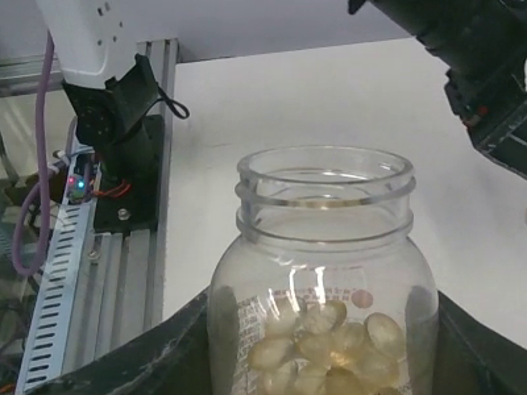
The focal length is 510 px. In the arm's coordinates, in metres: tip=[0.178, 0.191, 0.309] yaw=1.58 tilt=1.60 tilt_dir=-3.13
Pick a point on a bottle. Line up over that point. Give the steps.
Bottle: at (322, 315)
Where the gripper would land: (323, 290)
Gap right in the picture ≈ 0.002 m
Gap up in the picture ≈ -0.035 m
Picture right, in the arm's axes = (cos(yaw), sin(yaw)) = (cos(1.58), sin(1.58)) = (-0.009, 1.000)
Picture up, in the arm's axes = (-sin(yaw), cos(yaw)) = (-1.000, -0.009)
Move = gap right × picture right + gap up × picture up = 0.002 × (-0.009, 1.000) + (-0.035) × (-1.000, -0.009) = (0.035, 0.002) m
Target = tip + move = (0.178, 0.191) + (0.035, 0.002) = (0.213, 0.193) m
Distance to move = √(0.035² + 0.002²) = 0.035 m
Already lined up (within 0.02 m)? 0.035 ≥ 0.02, so no
